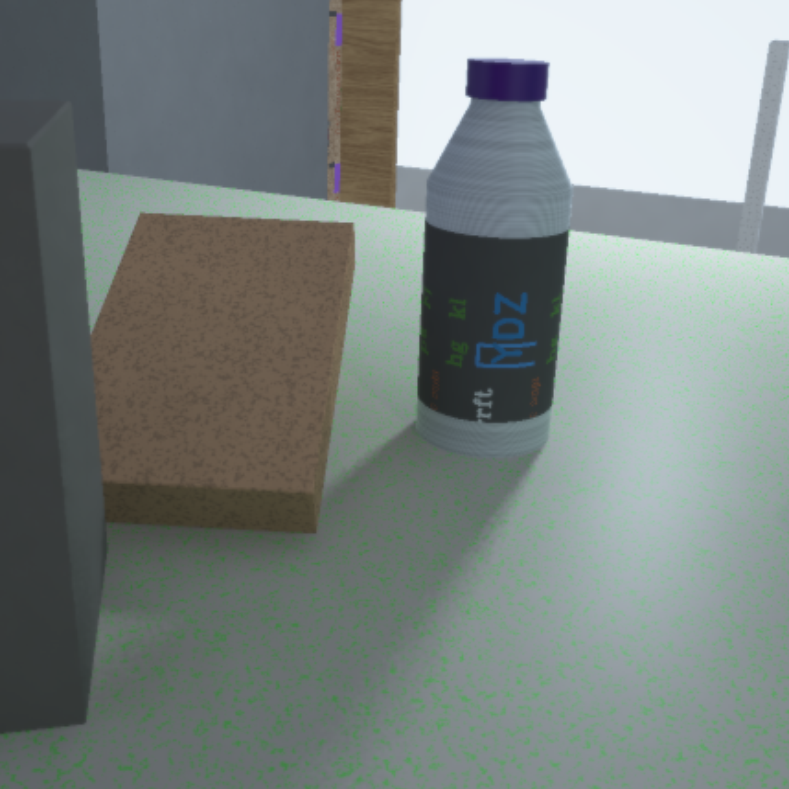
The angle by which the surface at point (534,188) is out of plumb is 26°.
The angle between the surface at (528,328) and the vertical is 0°.
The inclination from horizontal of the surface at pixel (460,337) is 90°.
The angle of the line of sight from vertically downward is 68°.
